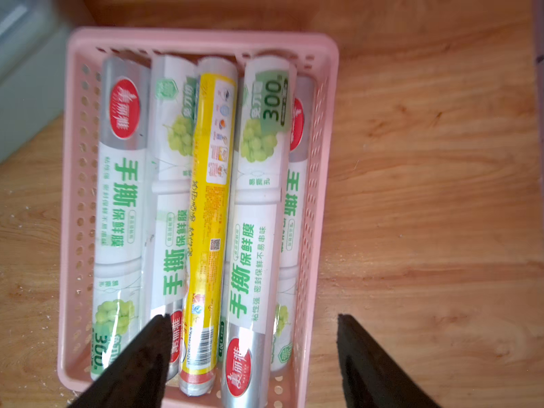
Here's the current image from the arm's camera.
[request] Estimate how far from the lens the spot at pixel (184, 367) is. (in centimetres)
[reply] Maybe 23.3 centimetres.
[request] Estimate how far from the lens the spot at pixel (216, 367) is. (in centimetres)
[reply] Maybe 25.0 centimetres.
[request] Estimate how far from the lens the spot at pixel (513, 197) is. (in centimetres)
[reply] Maybe 28.3 centimetres.
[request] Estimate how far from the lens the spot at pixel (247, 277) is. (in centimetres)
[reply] Maybe 21.5 centimetres.
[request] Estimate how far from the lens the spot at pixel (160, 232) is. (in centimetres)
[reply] Maybe 21.7 centimetres.
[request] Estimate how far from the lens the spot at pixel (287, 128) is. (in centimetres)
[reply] Maybe 20.9 centimetres.
